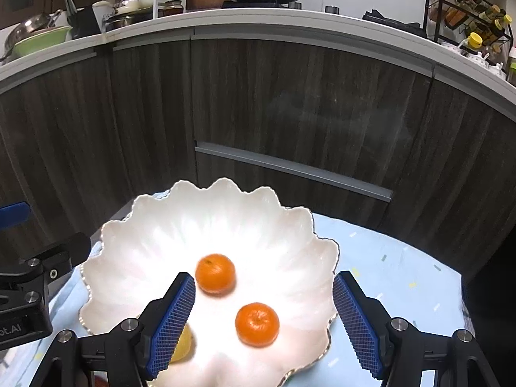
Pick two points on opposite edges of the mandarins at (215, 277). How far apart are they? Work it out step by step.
Real span ≈ 5.0 cm
Endpoints: (215, 253), (215, 297)
Span in the image = 297 − 253 = 44 px
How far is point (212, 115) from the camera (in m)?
0.629
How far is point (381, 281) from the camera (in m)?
0.306
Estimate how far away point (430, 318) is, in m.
0.252
